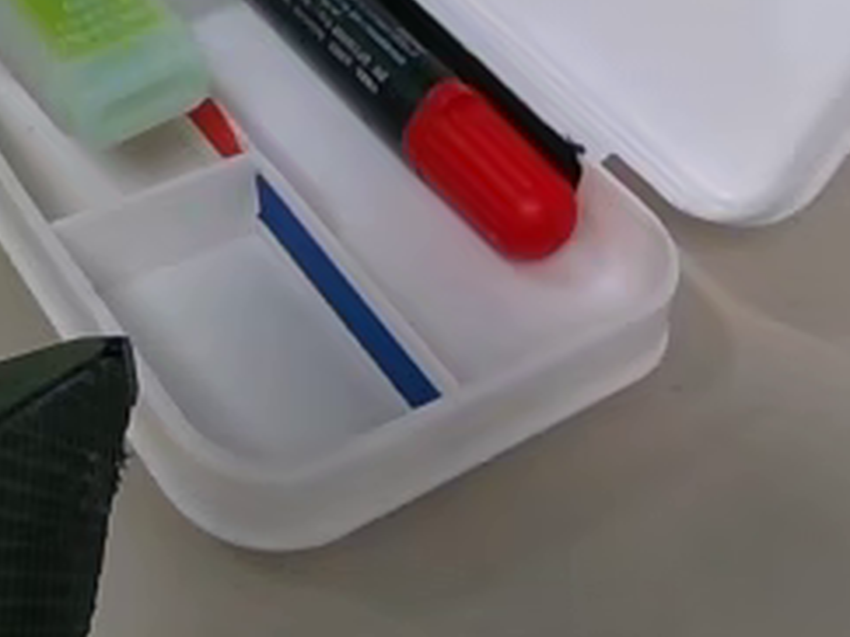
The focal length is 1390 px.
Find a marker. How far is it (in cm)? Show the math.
Position in the image: (456, 141)
Edge pixels: (339, 89), (400, 27)
Size in pixels = sqrt((400 - 339)**2 + (89 - 27)**2) = 87 px
Actual size ~ 1.6 cm
Depth = focal length * actual size / size in pixels = 1390 * 1.6 / 87 = 25.6 cm
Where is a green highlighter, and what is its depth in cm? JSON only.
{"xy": [89, 40], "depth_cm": 21.4}
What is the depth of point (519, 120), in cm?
24.1
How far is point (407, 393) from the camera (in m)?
0.21
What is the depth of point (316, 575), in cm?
19.4
